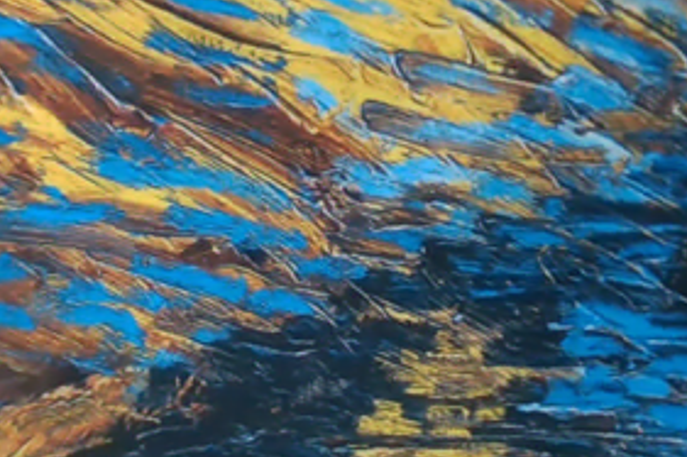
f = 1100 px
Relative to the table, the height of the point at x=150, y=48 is 0.0 cm.
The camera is 33.6 cm above the table.
